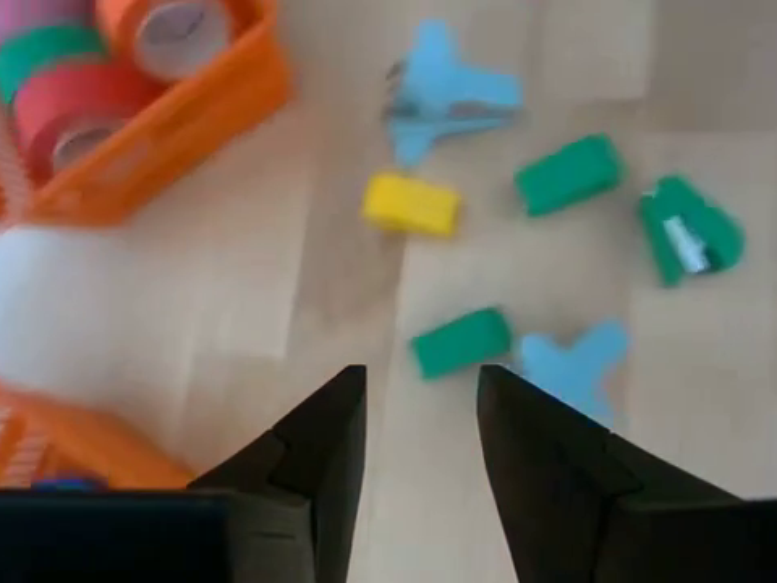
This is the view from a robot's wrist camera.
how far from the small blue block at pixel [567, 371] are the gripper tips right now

7.8 cm.

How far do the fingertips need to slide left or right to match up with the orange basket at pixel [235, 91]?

Left: 7.0 cm.

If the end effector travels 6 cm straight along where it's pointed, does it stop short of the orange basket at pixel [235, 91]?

Yes.

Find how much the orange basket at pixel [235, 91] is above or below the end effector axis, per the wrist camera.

Up: 6.2 cm.

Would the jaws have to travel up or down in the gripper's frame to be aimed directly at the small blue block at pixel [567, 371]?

Down.

